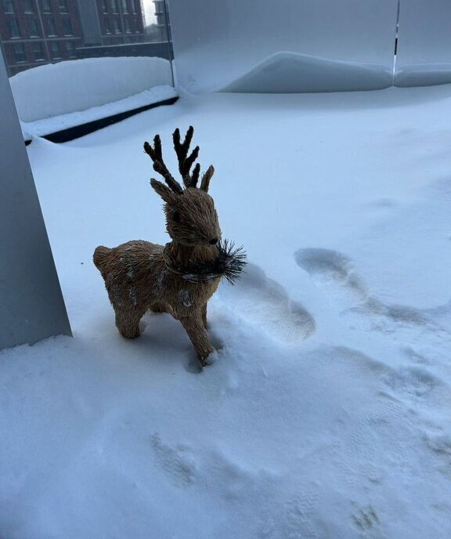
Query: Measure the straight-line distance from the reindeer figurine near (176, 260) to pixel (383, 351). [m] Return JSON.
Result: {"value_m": 0.44}
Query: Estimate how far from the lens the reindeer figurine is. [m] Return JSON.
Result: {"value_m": 1.27}
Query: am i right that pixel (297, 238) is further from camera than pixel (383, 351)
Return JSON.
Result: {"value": true}
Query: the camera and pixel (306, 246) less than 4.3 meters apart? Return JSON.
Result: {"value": true}
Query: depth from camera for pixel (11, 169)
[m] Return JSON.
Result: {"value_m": 1.24}
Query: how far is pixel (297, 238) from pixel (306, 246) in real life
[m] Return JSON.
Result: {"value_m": 0.06}
